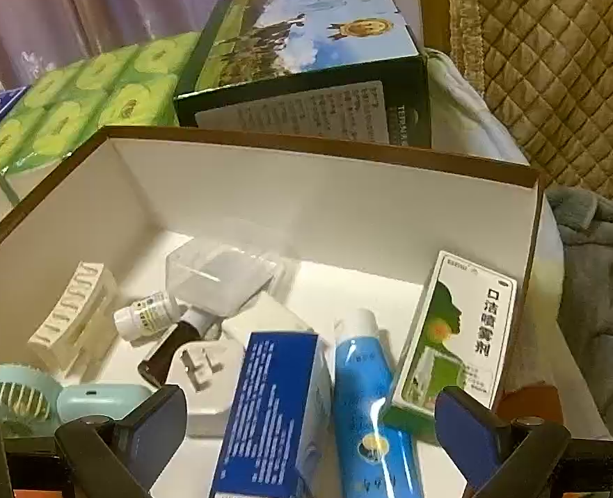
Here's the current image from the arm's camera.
(1) Would the blue carton at pixel column 268, row 430 be more than 50 centimeters from the camera in this shot?
Solution: No
(2) Would the green-and-white carton at pixel column 459, row 339 be more than 19 centimeters from the camera in this shot?
Solution: Yes
(3) Would pixel column 113, row 218 be more than 30 centimeters from the camera in this shot?
Solution: Yes
(4) Would pixel column 132, row 195 be more than 20 centimeters from the camera in this shot?
Solution: Yes
(5) Would pixel column 302, row 254 be more than 81 centimeters from the camera in this shot?
Solution: No
(6) Would pixel column 174, row 312 be more than 17 centimeters from the camera in this shot?
Solution: Yes
